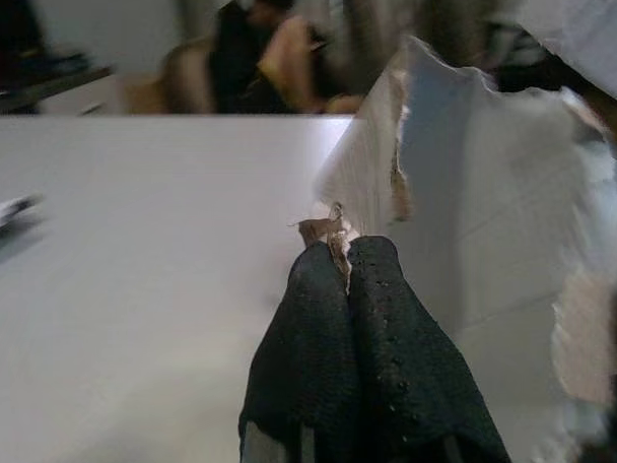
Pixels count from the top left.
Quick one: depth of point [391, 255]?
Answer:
8.0 cm
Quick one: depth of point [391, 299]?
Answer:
6.7 cm
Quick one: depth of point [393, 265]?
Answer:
7.7 cm
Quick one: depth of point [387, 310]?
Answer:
6.5 cm
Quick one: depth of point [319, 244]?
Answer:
9.2 cm
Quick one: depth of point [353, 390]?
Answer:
5.8 cm
